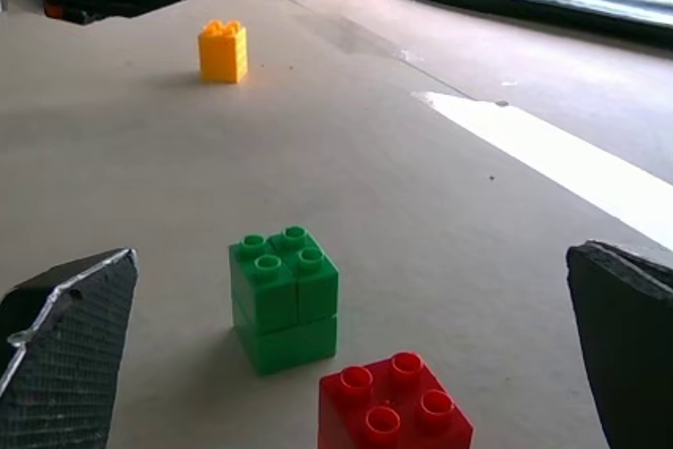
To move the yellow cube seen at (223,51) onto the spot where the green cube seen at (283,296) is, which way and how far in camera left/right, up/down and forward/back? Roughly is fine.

Right 5 cm, down 14 cm and back 27 cm.

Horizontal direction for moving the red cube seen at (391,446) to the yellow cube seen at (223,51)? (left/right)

Left.

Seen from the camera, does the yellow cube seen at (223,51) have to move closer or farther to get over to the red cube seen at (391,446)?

Closer.

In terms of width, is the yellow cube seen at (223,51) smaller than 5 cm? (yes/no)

Yes.

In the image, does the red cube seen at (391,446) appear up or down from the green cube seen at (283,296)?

Down.

